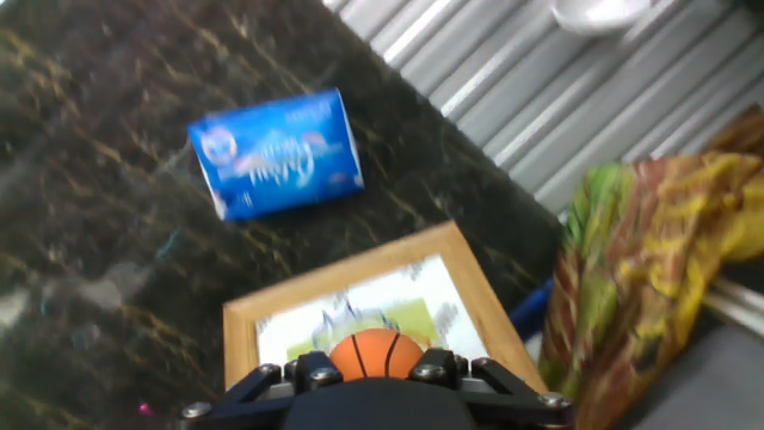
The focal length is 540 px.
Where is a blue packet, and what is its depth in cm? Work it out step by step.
Pixel: (277, 153)
Endpoints: (205, 173), (352, 138)
Span in pixels = sqrt((352 - 205)**2 + (173 - 138)**2) = 151 px
True span ~ 13.6 cm
Depth = focal length * true span / span in pixels = 540 * 13.6 / 151 = 48.6 cm
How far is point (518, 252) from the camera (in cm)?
59.2
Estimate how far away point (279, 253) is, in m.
0.561
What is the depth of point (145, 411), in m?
0.589
